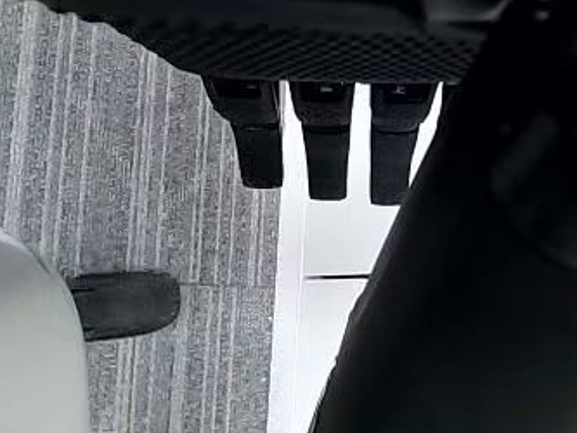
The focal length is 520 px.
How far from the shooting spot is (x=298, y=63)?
3.05 inches

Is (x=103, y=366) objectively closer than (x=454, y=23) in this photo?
No

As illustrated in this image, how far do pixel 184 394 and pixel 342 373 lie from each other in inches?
22.47

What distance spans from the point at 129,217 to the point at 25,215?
9.6 cm

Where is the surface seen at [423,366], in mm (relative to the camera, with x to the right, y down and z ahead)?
(14, 15, 50)

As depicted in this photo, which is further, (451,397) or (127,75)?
(127,75)

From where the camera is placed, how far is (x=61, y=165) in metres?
0.581

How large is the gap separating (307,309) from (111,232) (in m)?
0.229

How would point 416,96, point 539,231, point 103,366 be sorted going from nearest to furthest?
point 539,231, point 416,96, point 103,366

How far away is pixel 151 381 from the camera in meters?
0.581

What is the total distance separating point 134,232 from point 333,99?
508 millimetres

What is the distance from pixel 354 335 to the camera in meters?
0.057

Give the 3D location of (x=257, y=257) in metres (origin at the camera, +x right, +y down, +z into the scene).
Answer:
(-0.035, 0.048, 0.628)

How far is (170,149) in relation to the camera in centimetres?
61.3

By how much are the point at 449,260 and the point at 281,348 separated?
56.9cm

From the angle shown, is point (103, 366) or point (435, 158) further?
point (103, 366)

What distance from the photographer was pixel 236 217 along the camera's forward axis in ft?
2.053

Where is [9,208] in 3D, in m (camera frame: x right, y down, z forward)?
(-0.275, -0.007, 0.566)

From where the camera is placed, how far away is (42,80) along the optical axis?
586 millimetres

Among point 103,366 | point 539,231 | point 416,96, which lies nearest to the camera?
point 539,231

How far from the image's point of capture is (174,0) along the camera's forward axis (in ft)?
0.179

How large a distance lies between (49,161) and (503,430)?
0.595m

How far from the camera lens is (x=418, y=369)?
51 millimetres
